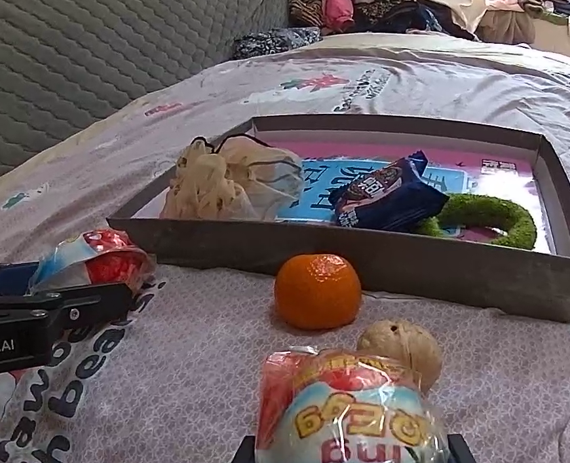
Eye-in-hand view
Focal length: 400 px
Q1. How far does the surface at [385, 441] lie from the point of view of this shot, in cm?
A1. 8.0

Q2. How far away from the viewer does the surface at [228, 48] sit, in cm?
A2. 133.6

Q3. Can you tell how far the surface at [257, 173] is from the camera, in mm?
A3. 269

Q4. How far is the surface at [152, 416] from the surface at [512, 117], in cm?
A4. 50.7

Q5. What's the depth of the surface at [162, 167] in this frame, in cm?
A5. 42.2

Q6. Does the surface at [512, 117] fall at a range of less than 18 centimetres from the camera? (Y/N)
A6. N

